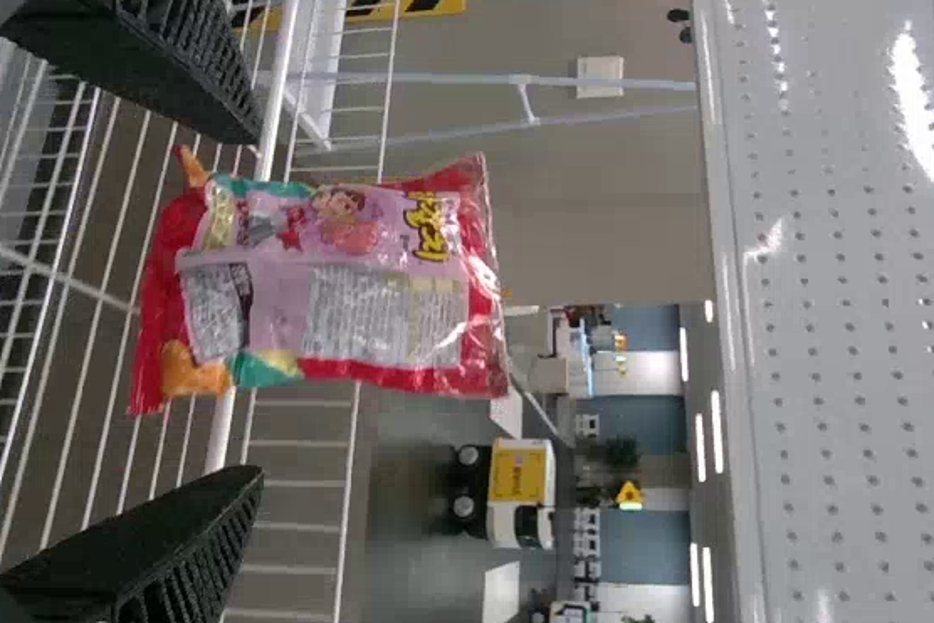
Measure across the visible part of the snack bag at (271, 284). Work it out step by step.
Real size ≈ 21.4 cm
Opposite edges: (145, 290), (496, 275)
Size in pixels = √((496 - 145)² + (290 - 275)²) = 351 px
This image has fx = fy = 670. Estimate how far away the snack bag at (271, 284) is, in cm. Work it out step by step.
Depth = focal length · real size / size in pixels = 670 · 21.4 / 351 = 40.8 cm
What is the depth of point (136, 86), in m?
0.127
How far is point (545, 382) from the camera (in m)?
7.939
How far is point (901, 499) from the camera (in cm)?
38.9
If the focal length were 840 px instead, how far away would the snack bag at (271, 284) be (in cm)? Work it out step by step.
Depth = focal length · real size / size in pixels = 840 · 21.4 / 351 = 51.2 cm
